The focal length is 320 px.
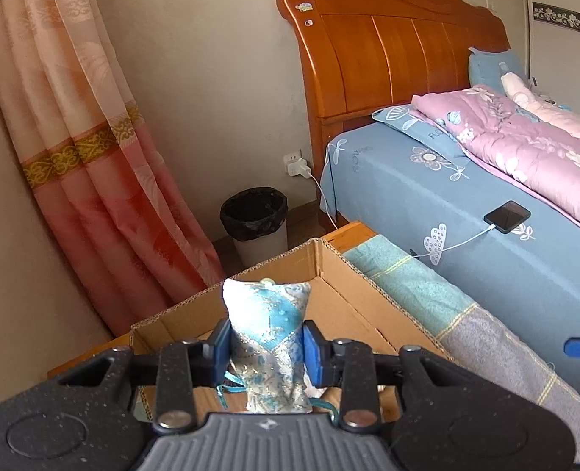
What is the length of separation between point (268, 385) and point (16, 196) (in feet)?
2.09

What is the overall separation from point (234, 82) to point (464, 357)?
107.8 centimetres

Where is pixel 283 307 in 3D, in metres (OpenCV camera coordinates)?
(-0.002, 0.030, 0.129)

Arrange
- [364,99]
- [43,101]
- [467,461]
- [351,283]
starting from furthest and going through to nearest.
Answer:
[364,99], [43,101], [351,283], [467,461]

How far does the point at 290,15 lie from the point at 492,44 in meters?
1.39

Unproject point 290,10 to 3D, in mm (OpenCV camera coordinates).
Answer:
(18, -780, 893)

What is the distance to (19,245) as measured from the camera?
407mm

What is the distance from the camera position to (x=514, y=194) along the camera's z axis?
0.72 m

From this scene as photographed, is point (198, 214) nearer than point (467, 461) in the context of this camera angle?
No

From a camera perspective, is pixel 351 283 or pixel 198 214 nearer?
pixel 351 283

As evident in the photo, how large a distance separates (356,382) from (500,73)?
182.2 centimetres

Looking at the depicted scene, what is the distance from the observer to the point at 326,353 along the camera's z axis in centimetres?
10.2

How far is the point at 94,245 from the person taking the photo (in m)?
0.63

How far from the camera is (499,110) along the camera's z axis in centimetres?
91.4

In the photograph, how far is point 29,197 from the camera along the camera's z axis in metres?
0.51

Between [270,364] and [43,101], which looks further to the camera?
[43,101]

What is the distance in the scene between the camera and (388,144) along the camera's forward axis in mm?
1014

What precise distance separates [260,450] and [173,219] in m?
0.82

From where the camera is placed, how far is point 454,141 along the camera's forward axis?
899 mm

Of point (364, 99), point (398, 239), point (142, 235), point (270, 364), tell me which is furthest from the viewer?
point (364, 99)

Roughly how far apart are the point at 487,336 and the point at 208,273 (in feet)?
2.54

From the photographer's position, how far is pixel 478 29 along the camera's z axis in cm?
129.1

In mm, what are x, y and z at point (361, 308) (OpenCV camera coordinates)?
(82, 82, 348)
